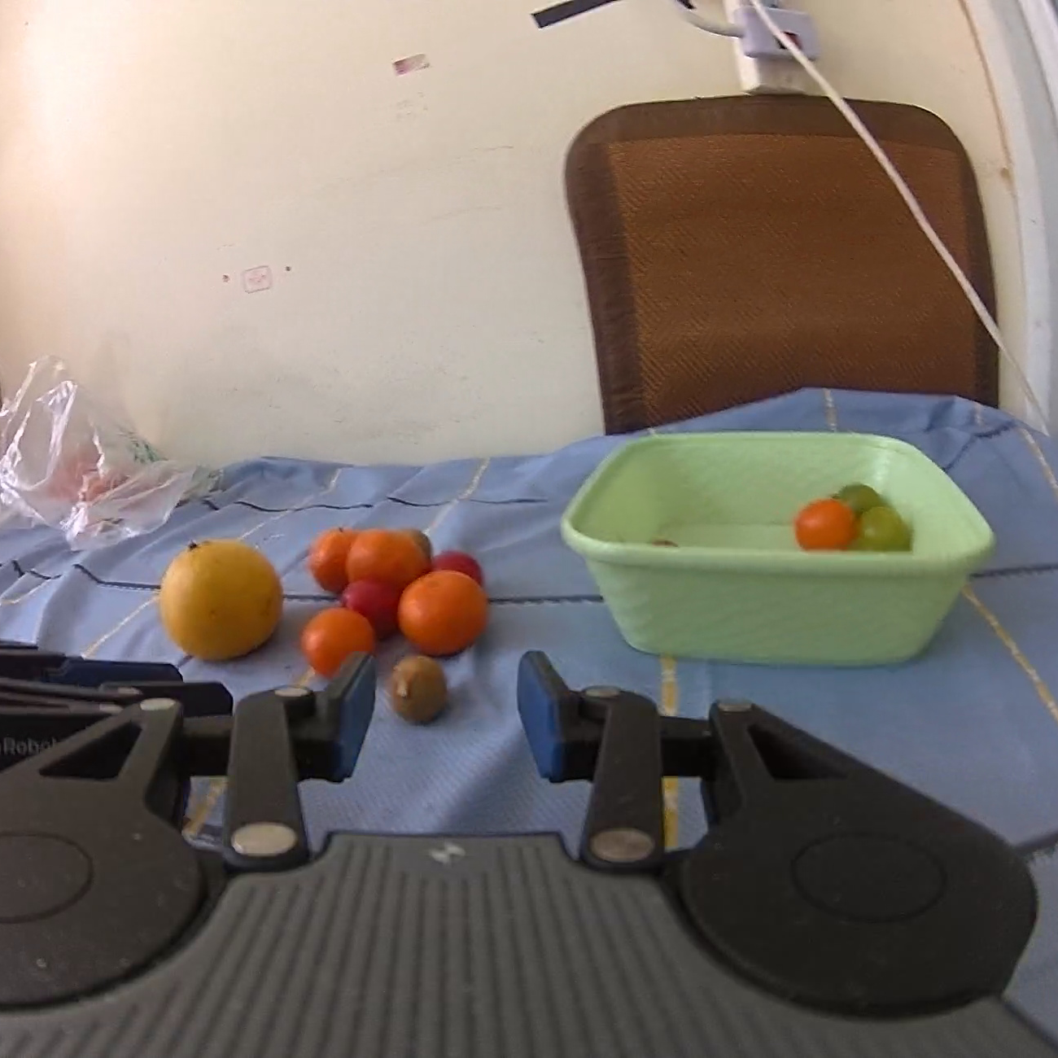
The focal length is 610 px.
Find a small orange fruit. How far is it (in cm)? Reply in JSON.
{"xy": [445, 608], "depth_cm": 24.8}
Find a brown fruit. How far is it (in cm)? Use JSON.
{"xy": [417, 684], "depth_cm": 21.2}
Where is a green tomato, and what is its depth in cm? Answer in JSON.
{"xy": [884, 531], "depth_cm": 23.6}
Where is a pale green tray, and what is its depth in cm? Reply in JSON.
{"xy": [734, 592], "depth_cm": 19.4}
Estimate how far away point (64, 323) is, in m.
0.656
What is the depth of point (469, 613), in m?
0.250
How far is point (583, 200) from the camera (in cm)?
42.2
